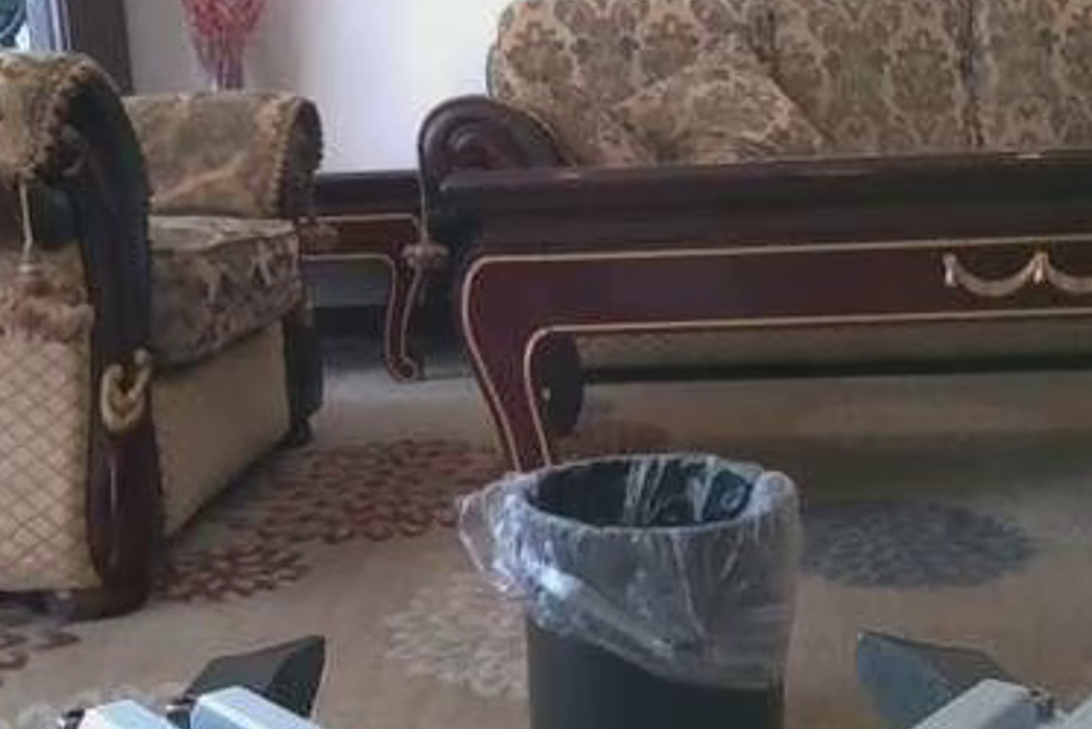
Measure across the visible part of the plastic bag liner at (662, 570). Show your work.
Actual size ≈ 24.3 cm
Edge pixels: (487, 570), (794, 570)
Apparent size = 794 − 487 = 307 px
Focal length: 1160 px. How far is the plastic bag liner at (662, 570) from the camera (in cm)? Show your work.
Depth = focal length × actual size / apparent size = 1160 × 24.3 / 307 = 91.8 cm
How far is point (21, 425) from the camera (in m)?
1.334
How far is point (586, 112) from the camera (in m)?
2.750
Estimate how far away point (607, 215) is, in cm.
144.9
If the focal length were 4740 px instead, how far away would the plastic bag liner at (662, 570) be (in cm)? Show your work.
Depth = focal length × actual size / apparent size = 4740 × 24.3 / 307 = 375.2 cm
